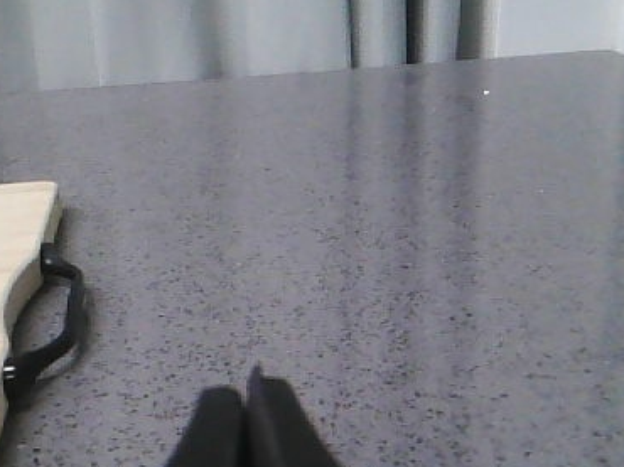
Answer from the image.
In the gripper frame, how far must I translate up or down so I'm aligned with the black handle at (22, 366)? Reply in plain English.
The gripper should go 80 millimetres down.
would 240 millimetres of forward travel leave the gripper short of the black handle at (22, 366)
no
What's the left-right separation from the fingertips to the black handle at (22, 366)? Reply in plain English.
Approximately 79 millimetres left.
